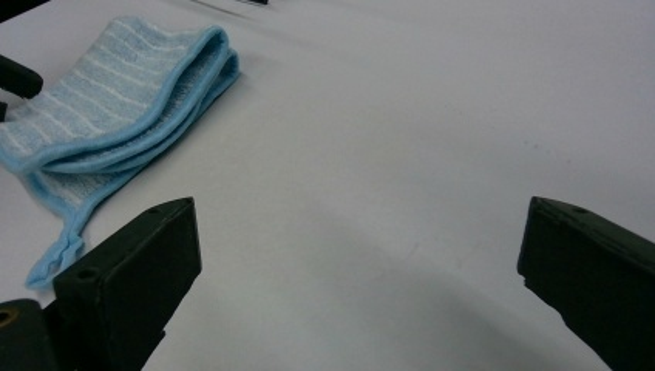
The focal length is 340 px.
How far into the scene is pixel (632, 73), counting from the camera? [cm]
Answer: about 18.0 centimeters
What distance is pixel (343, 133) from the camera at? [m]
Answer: about 0.195 meters
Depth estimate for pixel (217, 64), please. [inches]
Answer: about 8.9 inches
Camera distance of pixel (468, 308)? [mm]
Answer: about 125 millimeters
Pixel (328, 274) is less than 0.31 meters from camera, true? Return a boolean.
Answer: true
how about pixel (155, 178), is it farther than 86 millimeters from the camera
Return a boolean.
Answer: true
